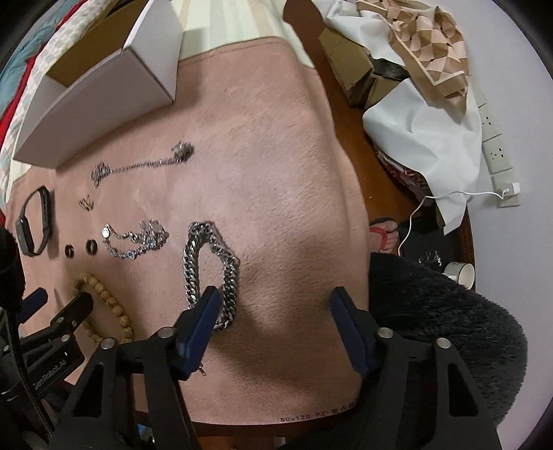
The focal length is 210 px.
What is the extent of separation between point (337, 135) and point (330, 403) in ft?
2.073

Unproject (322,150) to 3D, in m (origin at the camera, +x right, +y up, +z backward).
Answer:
(0.031, 0.055, -0.129)

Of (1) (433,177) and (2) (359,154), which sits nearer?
(1) (433,177)

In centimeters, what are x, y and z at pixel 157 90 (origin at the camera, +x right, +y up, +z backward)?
(-8.4, 10.4, -10.9)

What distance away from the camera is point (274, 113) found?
12.9 centimetres

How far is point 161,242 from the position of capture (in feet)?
0.429

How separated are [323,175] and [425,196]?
0.471 metres

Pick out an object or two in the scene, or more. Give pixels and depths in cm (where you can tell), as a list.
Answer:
- heavy silver chain [211,256]
- patterned cloth [425,52]
- mug [461,273]
- power strip [494,142]
- dark furry sleeve [446,318]: 11.7 cm

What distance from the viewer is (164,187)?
13.1 cm

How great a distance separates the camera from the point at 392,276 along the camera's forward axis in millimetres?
218

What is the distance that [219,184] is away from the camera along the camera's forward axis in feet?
0.426

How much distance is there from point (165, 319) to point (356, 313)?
12.6 centimetres

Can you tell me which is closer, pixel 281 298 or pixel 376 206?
pixel 281 298

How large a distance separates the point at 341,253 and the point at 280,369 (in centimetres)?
9.0

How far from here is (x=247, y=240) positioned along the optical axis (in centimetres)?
12.9

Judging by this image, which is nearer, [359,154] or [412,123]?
[412,123]

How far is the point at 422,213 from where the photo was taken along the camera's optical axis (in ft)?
1.716

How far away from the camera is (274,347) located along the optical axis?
0.420 ft
